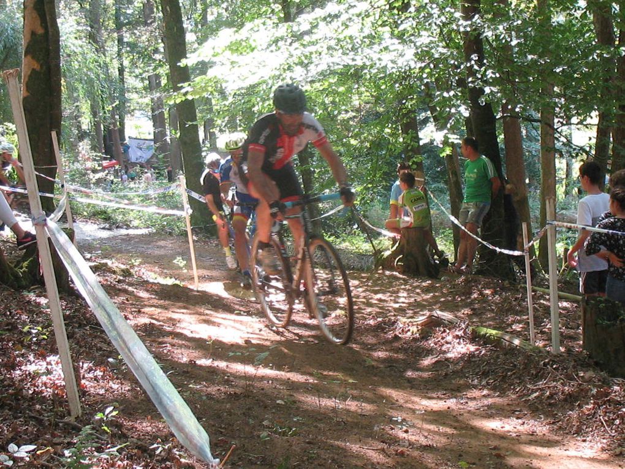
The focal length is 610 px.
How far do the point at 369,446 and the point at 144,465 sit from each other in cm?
143

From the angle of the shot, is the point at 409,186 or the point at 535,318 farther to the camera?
the point at 409,186

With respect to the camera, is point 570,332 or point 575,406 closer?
point 575,406

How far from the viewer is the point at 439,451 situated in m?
3.83

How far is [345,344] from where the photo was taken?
604 cm

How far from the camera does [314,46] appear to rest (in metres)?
9.16

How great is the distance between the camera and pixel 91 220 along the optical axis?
1822 cm

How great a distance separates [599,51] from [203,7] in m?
18.9

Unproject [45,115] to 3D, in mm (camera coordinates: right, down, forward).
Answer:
(-3237, -1442, 7344)

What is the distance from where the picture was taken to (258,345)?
6102 millimetres

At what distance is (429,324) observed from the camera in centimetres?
668

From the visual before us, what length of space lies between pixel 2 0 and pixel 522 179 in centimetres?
1960

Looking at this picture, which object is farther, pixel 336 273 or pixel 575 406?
pixel 336 273

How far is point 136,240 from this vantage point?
1527 cm

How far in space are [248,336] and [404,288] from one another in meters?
3.45

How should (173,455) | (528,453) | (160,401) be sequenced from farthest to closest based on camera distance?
(528,453) → (173,455) → (160,401)

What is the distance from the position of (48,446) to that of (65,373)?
0.45 m

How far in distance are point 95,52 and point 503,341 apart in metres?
23.5

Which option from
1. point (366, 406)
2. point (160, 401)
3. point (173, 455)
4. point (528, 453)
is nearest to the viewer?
point (160, 401)

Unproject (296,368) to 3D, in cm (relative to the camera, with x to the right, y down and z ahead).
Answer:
(-15, 120, 543)

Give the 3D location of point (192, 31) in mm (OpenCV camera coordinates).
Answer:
(-5521, -9348, 27906)

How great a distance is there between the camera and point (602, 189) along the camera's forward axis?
6.34 m

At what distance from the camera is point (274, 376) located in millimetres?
5125
